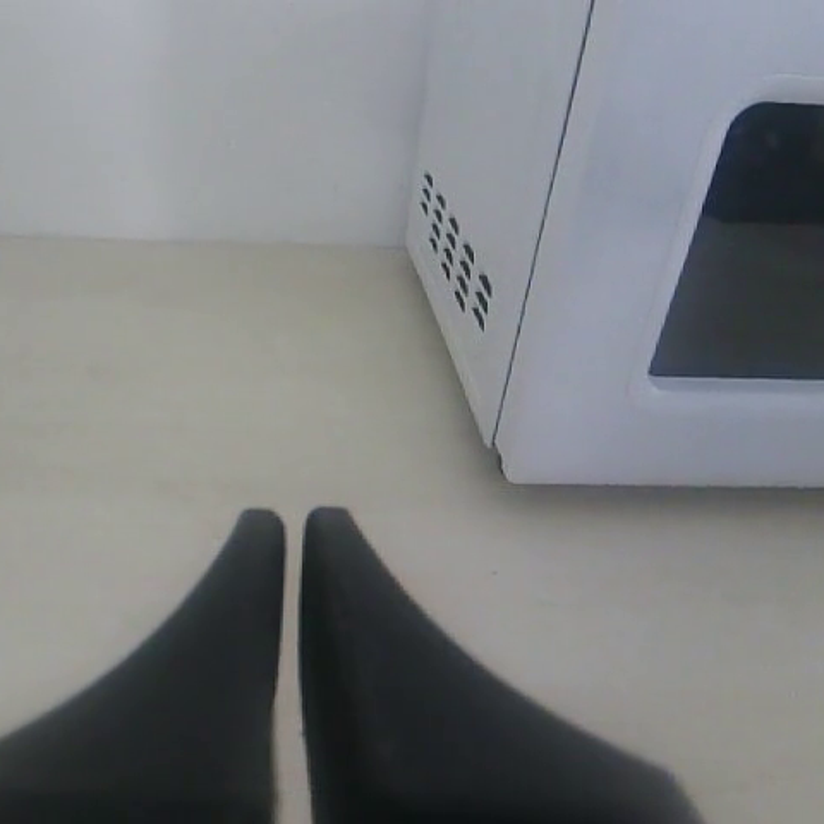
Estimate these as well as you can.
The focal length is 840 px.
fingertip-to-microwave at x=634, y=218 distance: 10.7 inches
